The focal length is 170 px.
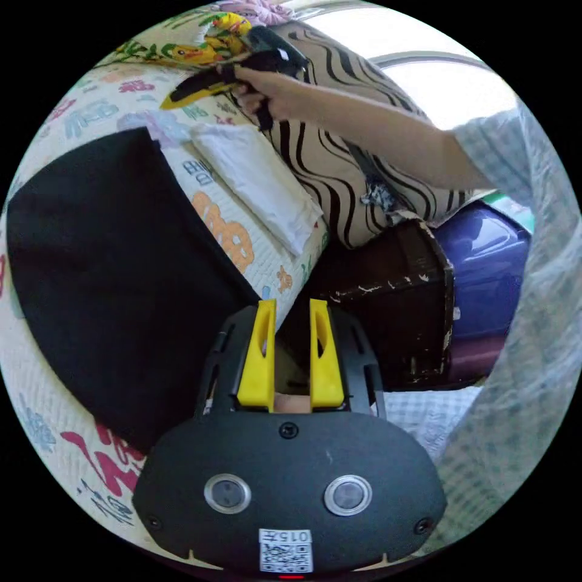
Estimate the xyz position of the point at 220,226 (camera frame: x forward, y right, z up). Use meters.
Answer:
(0.287, -0.136, 0.132)

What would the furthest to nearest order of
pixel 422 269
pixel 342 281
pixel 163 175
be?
pixel 342 281, pixel 422 269, pixel 163 175

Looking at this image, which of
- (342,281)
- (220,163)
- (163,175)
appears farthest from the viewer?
(342,281)

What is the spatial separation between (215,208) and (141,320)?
23.9cm

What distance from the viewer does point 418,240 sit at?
467 mm

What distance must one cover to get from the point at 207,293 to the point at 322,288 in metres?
0.38

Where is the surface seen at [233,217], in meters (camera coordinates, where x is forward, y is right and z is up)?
(0.313, -0.122, 0.161)

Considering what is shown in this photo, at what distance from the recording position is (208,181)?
0.909 feet

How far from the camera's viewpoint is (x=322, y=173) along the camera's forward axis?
20.83 inches

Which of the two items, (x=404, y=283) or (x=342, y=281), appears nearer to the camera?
(x=404, y=283)

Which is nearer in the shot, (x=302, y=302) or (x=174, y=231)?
(x=174, y=231)

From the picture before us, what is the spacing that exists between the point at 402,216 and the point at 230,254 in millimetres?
655

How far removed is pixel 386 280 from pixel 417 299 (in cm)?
10.7

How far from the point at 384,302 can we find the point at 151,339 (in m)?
0.52

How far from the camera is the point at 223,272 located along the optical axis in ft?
0.89

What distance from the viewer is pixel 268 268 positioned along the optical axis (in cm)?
36.9

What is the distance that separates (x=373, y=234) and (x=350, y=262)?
7.60 inches

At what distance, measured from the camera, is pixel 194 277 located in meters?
0.23

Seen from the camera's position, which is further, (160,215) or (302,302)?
(302,302)

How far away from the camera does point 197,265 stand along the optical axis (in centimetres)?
23.5

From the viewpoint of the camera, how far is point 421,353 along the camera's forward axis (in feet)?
1.76

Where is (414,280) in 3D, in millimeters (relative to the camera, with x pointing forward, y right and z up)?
(398, 334, 44)

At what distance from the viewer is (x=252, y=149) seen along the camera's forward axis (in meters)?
0.37
